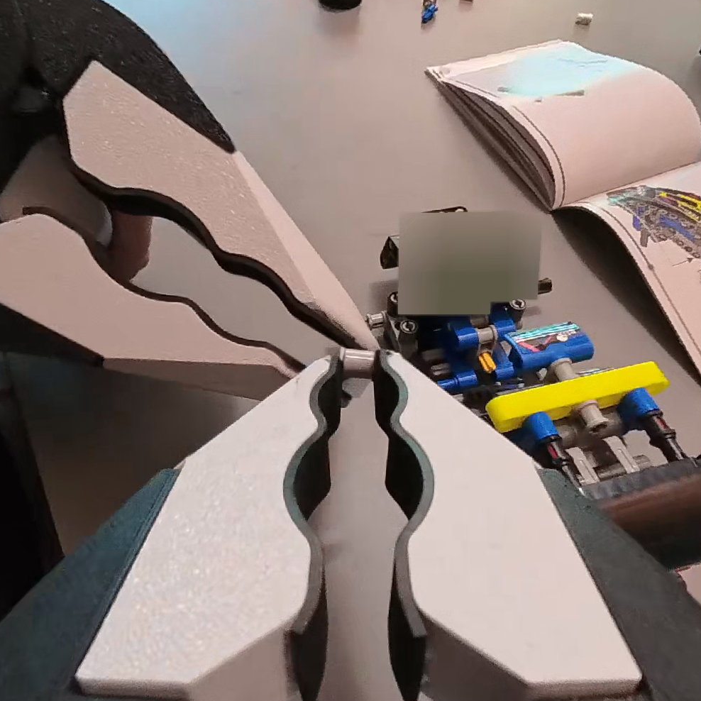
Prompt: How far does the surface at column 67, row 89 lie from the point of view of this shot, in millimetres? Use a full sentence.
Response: In camera coordinates, the surface at column 67, row 89 has a depth of 151 mm.

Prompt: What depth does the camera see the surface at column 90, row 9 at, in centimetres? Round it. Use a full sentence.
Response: Measured from the camera, the surface at column 90, row 9 is 15 cm away.

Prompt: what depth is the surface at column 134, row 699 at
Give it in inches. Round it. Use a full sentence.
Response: In this image, the depth of the surface at column 134, row 699 is roughly 2 in.

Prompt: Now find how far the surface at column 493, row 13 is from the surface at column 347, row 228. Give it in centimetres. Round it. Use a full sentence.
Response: The segment joining the surface at column 347, row 228 and the surface at column 493, row 13 has a length of 24 cm.

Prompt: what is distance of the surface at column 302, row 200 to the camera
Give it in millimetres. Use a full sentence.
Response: The distance from the camera to the surface at column 302, row 200 is 307 mm.

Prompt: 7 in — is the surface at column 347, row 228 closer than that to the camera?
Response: No.

